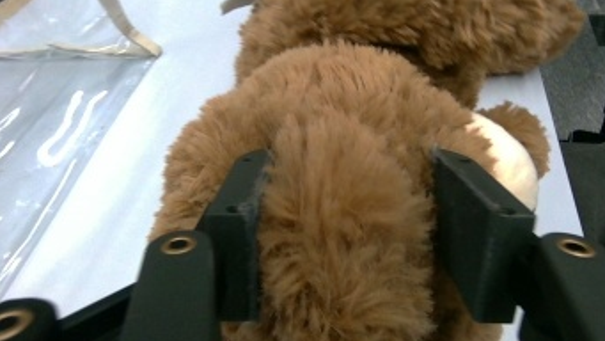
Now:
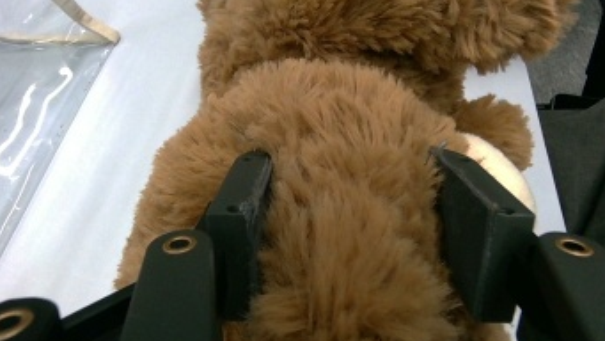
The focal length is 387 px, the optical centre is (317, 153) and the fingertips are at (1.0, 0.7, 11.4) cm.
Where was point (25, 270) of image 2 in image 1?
[61, 256]
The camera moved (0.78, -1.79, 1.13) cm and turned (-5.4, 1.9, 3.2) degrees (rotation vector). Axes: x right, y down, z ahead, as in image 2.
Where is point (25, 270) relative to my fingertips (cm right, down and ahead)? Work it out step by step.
Match in image 1: (61, 256)
Lens distortion: small
With the camera's turn undone = (61, 256) rotated by (5.4, -1.9, -3.2) degrees = (53, 234)
Disparity in y = 234 − 270 = -36 px
Pixels from centre = 234 − 153 = 81 px
Depth = (focal length × move down − pixels from centre × move ahead) / disparity = (387 × (-1.79) − 81 × 1.13) / (-36) = (-692.73 − 91.53) / (-36) = -784.26 / (-36) = 21.8 cm
Right of the camera ≈ -16.7 cm
Down from the camera ≈ 6.7 cm
From the fingertips = (right, down, depth) − fingertips = (-16.7, 6.7, 21.8) − (1.0, 0.7, 11.4) = (-17.7, 6.0, 10.4) cm
Between the fingers? no
